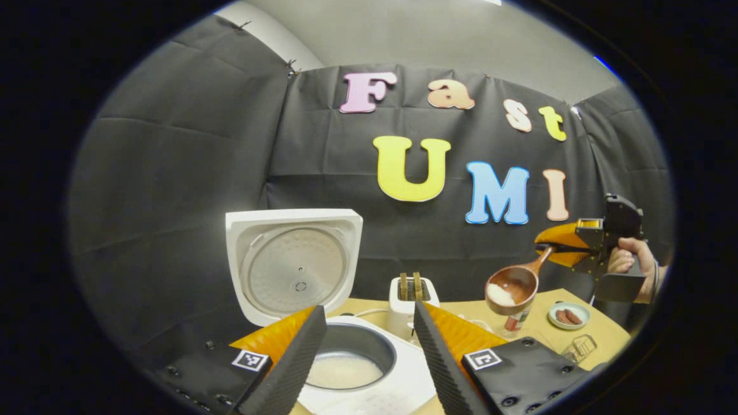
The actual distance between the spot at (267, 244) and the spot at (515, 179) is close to 103.7 centimetres.
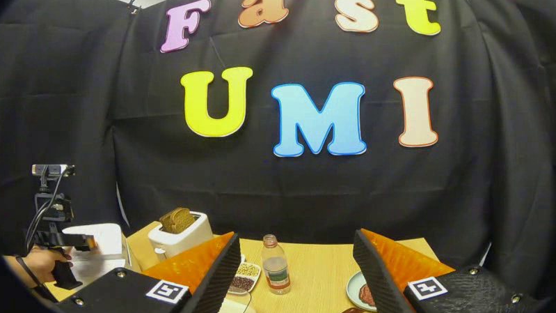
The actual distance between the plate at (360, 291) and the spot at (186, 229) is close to 51.3 centimetres.
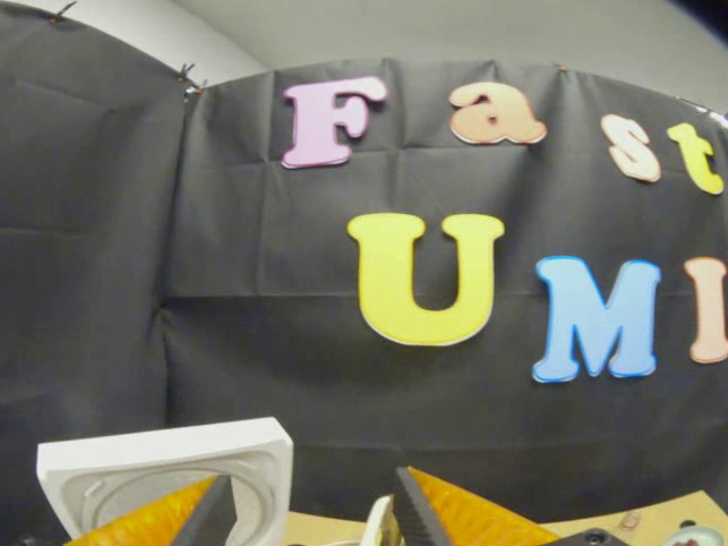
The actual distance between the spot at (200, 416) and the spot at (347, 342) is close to 44.8 centimetres.
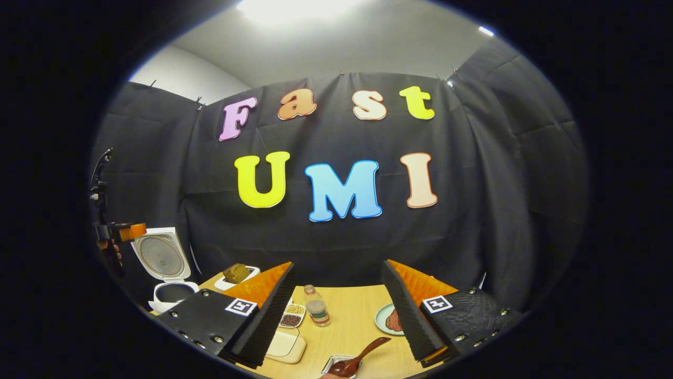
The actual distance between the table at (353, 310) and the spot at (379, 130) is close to 93.4 centimetres.
